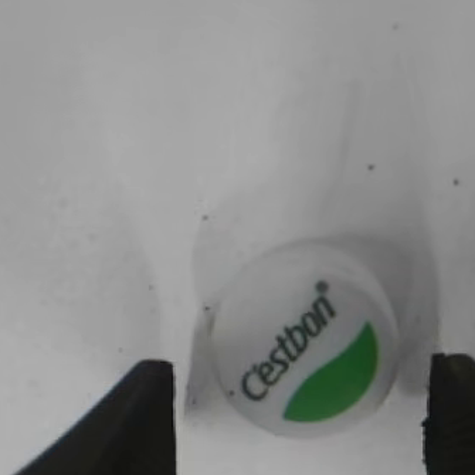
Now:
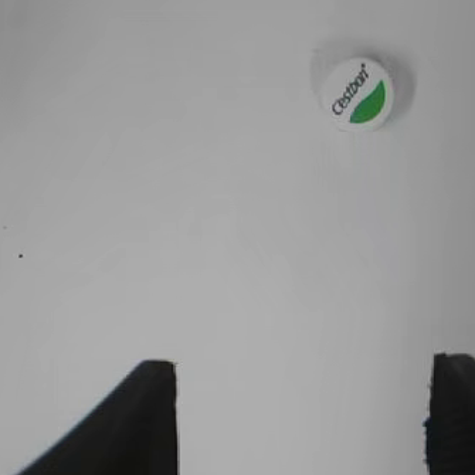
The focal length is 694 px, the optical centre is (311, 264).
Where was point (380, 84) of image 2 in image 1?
[367, 328]
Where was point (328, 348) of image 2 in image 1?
out of view
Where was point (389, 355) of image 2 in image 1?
out of view
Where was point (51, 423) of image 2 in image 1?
out of view
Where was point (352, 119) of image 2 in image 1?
[292, 411]
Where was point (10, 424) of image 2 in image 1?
out of view
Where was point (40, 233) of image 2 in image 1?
out of view
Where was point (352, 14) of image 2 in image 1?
[301, 120]
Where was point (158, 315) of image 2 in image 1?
out of view
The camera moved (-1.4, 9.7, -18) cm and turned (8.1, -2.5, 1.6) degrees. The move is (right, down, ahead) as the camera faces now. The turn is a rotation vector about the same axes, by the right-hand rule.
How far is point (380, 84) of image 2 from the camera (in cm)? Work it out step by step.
In image 1: (367, 328)
Lens distortion: small
Without the rotation = (367, 328) rotated by (-8.1, 2.5, -1.6) degrees = (403, 427)
Parallax in y = 427 − 84 = 343 px
Pixels from centre = 427 − 264 = 163 px
Depth = (focal length × move down − pixels from centre × move ahead) / parallax = (694 × 9.7 − 163 × (-18)) / 343 = (6731.8 − (-2934)) / 343 = 9665.8 / 343 = 28.2 cm
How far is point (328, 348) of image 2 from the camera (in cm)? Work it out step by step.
In image 1: out of view, so can't triangulate
Estimated depth ≈ 31.1 cm
